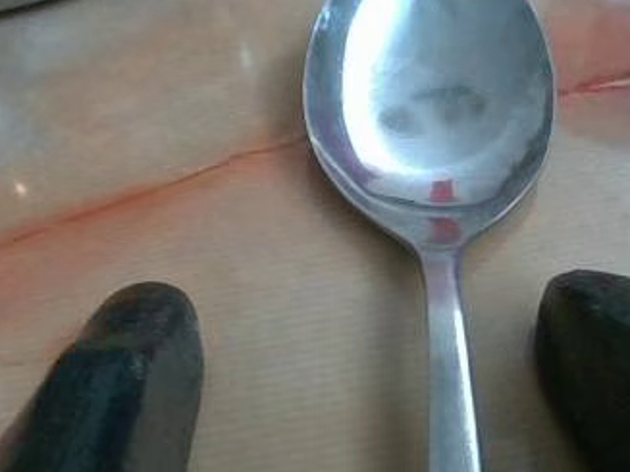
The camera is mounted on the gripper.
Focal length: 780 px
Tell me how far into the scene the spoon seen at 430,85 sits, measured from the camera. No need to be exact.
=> around 0.12 m
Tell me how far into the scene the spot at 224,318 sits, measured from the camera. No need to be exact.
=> around 0.11 m
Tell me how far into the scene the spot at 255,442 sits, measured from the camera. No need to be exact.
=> around 0.10 m
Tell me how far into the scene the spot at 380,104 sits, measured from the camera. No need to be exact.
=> around 0.12 m
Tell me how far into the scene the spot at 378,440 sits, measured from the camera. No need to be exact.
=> around 0.10 m
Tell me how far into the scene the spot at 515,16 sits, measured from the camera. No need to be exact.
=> around 0.13 m
